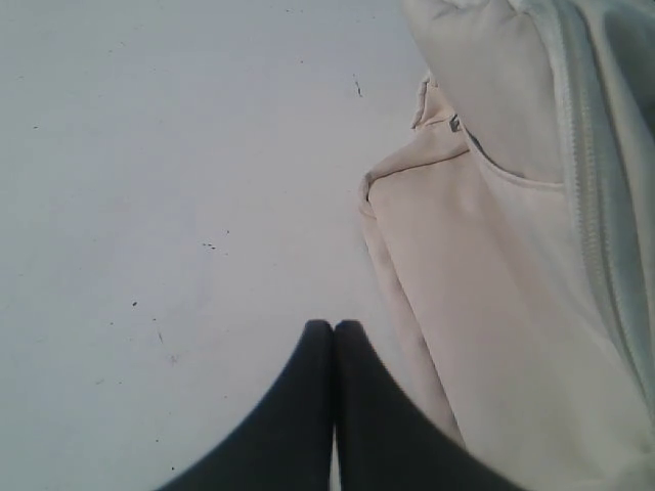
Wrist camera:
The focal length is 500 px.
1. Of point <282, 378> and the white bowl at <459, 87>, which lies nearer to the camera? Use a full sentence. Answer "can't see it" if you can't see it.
can't see it
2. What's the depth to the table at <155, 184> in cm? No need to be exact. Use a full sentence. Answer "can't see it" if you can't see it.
In camera coordinates, the table at <155, 184> has a depth of 36 centimeters.
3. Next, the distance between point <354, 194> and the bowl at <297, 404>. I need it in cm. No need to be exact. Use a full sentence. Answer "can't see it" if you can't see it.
can't see it
